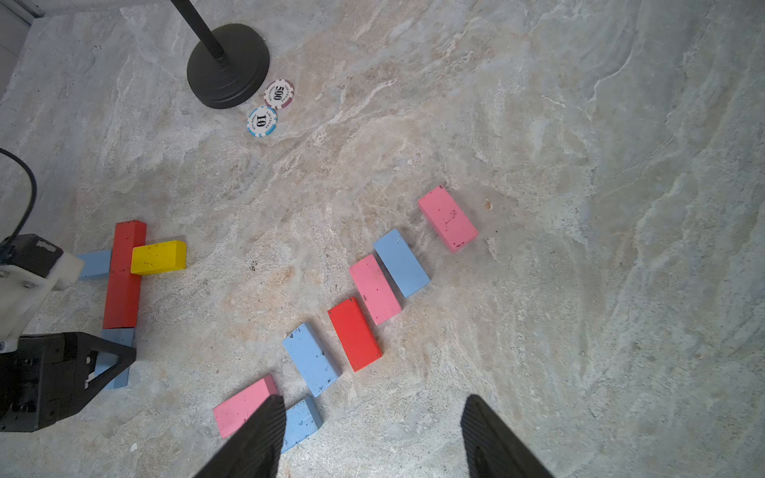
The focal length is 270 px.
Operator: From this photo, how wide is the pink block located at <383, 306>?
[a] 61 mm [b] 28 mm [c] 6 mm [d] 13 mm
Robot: b
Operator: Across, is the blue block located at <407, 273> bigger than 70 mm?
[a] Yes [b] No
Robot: b
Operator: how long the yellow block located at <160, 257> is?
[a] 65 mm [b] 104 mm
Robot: a
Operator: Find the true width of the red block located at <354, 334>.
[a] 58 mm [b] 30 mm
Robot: b
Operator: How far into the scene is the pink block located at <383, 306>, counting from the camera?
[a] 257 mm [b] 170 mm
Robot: a
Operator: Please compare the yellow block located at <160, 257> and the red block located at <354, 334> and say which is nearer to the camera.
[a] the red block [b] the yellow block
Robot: a
